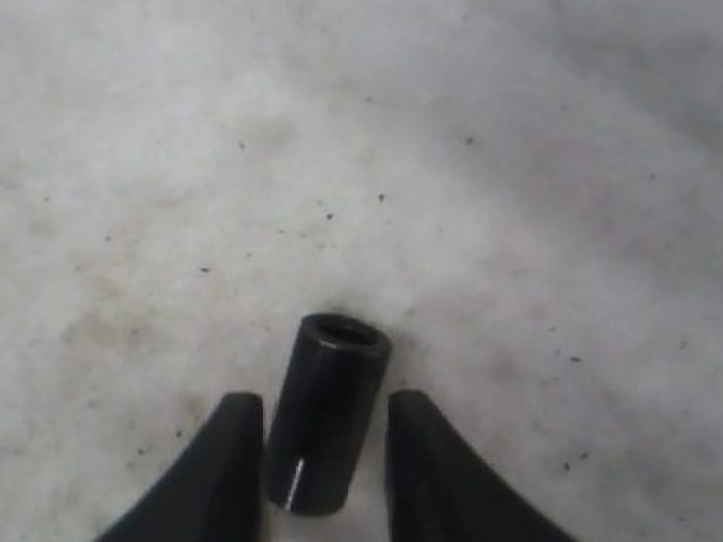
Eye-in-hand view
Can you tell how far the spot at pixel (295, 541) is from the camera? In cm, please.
15.5 cm
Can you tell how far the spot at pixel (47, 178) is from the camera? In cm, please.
13.8 cm
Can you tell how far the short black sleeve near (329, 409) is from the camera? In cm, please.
13.3 cm
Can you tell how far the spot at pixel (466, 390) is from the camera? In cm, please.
14.8 cm
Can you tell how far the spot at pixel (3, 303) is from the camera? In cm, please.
14.3 cm
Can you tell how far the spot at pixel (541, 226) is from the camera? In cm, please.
14.1 cm
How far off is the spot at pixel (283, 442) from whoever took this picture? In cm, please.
13.7 cm
